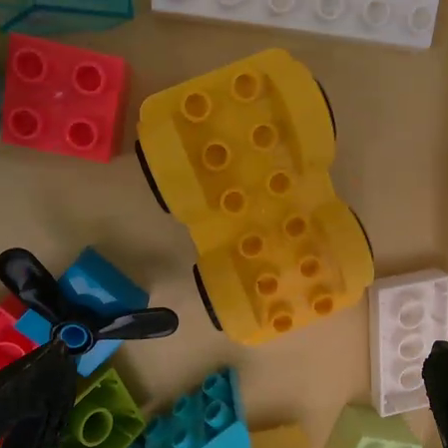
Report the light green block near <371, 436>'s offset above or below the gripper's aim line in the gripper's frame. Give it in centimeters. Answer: Down: 8.8 centimeters.
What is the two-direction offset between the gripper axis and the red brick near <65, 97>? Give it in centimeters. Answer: Left: 5.4 centimeters, up: 5.6 centimeters.
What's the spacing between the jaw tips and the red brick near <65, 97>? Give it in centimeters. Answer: 9.2 centimeters.
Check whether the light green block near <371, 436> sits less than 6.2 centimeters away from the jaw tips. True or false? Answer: False.
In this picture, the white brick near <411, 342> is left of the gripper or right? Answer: Right.
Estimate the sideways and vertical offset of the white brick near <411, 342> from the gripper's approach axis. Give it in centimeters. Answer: Right: 7.2 centimeters, down: 4.9 centimeters.
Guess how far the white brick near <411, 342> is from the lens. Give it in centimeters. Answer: 16.9 centimeters.
